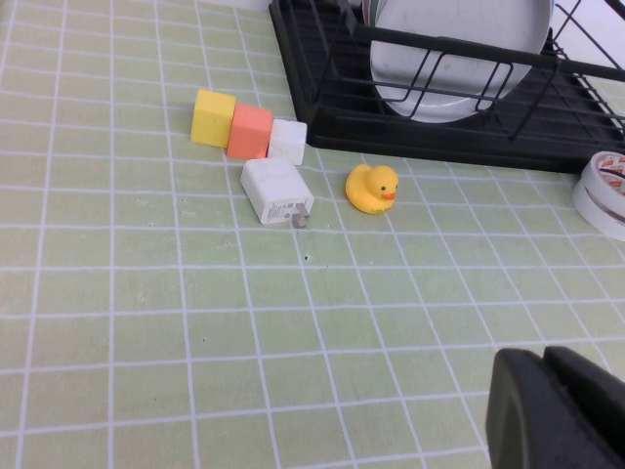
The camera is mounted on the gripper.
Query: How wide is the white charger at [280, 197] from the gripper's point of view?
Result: The real-world width of the white charger at [280, 197] is close to 4.8 cm.
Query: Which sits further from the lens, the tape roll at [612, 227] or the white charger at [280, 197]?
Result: Of the white charger at [280, 197] and the tape roll at [612, 227], the one sitting further away is the tape roll.
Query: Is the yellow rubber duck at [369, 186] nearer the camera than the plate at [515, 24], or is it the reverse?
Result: Looking at the yellow rubber duck at [369, 186] and the plate at [515, 24], what sits nearer the lens is the yellow rubber duck.
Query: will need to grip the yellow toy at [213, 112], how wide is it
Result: To grasp the yellow toy at [213, 112], the gripper must open about 3.3 cm.
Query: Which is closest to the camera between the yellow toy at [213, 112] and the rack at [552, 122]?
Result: From the camera's viewpoint, the closer of the yellow toy at [213, 112] and the rack at [552, 122] is the yellow toy.
